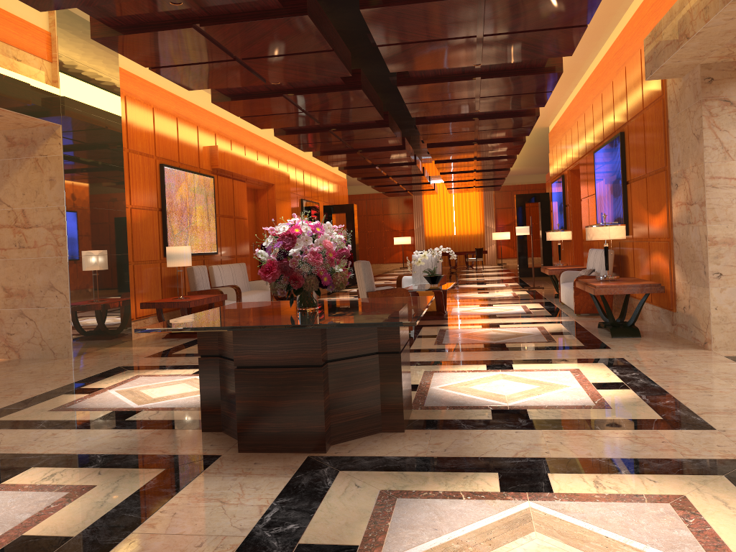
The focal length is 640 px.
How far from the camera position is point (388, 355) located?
154 inches

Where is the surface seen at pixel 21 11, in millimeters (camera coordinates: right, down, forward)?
(-3823, -2636, 7036)

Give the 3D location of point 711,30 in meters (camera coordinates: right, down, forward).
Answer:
(2.73, -1.75, 5.06)

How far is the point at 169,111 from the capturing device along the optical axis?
1040cm

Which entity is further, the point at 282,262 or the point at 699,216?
the point at 699,216

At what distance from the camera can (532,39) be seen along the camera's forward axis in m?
6.84

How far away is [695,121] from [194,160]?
798 centimetres

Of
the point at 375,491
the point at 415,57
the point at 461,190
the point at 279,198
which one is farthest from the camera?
the point at 461,190

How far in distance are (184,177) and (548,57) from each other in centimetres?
615

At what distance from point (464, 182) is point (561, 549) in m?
21.0

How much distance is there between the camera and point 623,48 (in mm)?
8841

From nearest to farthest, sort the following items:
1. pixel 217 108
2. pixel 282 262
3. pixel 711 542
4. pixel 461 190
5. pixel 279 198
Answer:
1. pixel 711 542
2. pixel 282 262
3. pixel 217 108
4. pixel 279 198
5. pixel 461 190

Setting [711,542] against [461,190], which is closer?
[711,542]

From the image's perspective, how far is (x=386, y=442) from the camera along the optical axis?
3.72 meters

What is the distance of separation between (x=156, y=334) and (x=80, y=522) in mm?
6803

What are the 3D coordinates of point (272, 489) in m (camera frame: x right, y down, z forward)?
(-0.46, 1.15, 3.08)

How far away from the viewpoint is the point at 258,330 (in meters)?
3.63

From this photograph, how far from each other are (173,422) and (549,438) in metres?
2.50

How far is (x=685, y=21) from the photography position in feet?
17.6

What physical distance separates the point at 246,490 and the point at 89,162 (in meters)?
6.14

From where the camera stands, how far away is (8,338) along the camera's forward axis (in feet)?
25.0

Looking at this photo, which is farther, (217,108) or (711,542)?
(217,108)

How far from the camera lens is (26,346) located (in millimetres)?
7595
